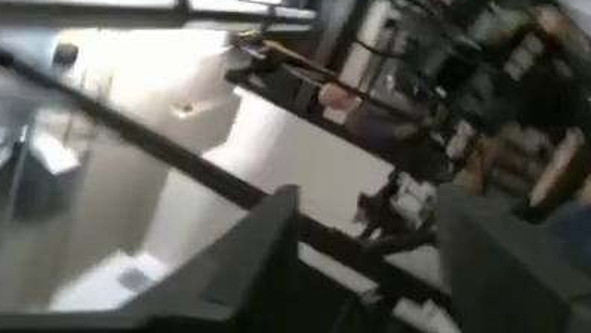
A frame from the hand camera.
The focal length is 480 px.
The real-world distance between the spot at pixel (412, 187) and the spot at pixel (493, 128) is approximately 1522 millimeters.
Measured from the camera, the spot at pixel (399, 228) is 2014 millimeters away.
The picture puts the spot at pixel (511, 293) at a depth of 72 millimeters.
